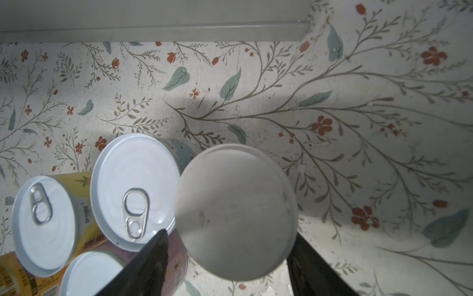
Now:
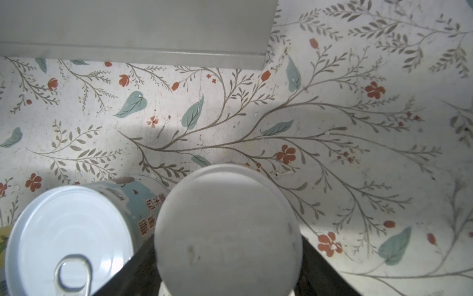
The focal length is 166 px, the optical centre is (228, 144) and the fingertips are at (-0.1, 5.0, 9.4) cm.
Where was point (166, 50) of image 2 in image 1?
[210, 25]
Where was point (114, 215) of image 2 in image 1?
[168, 159]
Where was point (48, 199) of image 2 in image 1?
[118, 145]
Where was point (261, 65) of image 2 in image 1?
[301, 35]
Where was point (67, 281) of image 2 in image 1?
[131, 208]
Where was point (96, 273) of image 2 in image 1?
[152, 205]
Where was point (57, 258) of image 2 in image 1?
[124, 190]
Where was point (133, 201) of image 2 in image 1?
[180, 153]
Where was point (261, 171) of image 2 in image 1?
[294, 141]
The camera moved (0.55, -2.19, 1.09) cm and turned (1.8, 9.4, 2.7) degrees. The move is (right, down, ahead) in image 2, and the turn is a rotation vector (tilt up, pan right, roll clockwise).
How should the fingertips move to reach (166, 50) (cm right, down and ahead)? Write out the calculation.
Match in image 1: (210, 25)
Lens distortion: small, but non-square pixels can throw off triangulation
Depth by eye ≈ 13.8 cm
Right of the camera ≈ -5.1 cm
Down from the camera ≈ -7.3 cm
From the fingertips = (right, down, depth) − fingertips = (-5.1, -7.3, 13.8) − (-0.1, 5.0, 9.4) = (-5.0, -12.3, 4.4) cm
Would closing now pinch that exact spot? no
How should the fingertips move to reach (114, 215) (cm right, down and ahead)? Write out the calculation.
Match in image 1: (168, 159)
Lens distortion: small, but non-square pixels can throw off triangulation
Depth by eye ≈ 9.0 cm
Right of the camera ≈ -6.2 cm
Down from the camera ≈ 3.6 cm
From the fingertips = (right, down, depth) − fingertips = (-6.2, 3.6, 9.0) − (-0.1, 5.0, 9.4) = (-6.1, -1.4, -0.4) cm
Would closing now pinch that exact spot? no
